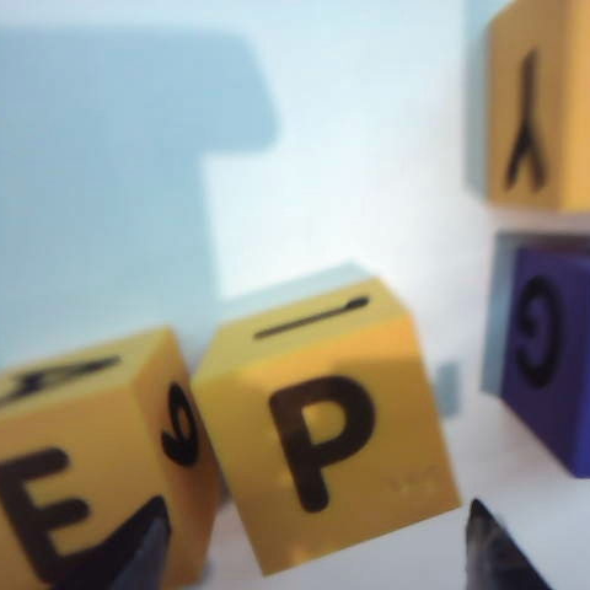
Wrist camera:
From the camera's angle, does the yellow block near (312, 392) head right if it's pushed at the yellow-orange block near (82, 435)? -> no
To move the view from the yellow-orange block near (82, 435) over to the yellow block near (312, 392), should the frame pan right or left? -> right
